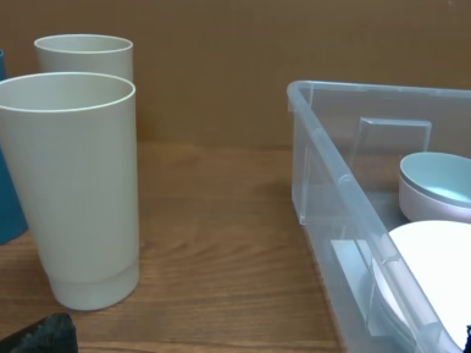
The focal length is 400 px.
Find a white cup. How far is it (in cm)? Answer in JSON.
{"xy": [61, 112], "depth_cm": 22.2}
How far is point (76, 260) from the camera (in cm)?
28.1
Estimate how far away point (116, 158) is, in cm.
25.8
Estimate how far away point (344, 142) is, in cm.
47.7
